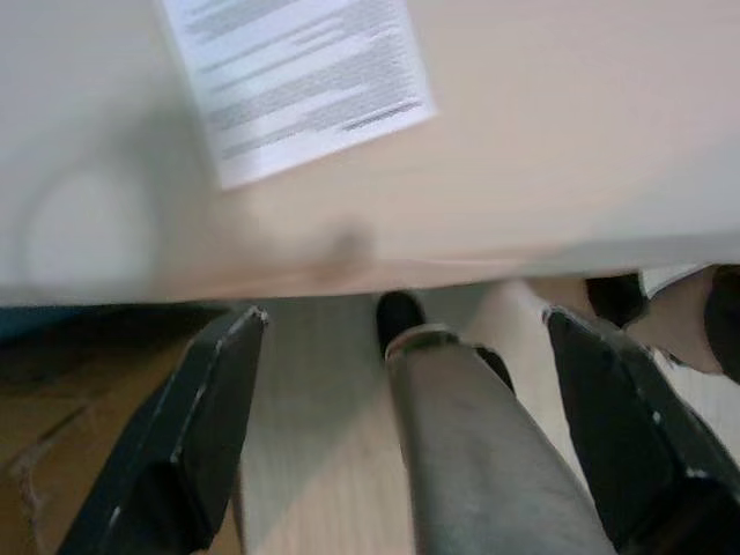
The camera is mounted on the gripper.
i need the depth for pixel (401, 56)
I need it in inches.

Approximately 8.3 inches.

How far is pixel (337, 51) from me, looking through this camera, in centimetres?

21.6 centimetres from the camera.

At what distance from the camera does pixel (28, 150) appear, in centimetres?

24.0 centimetres.

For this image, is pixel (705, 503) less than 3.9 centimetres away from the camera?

No

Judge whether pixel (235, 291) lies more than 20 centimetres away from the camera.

Yes

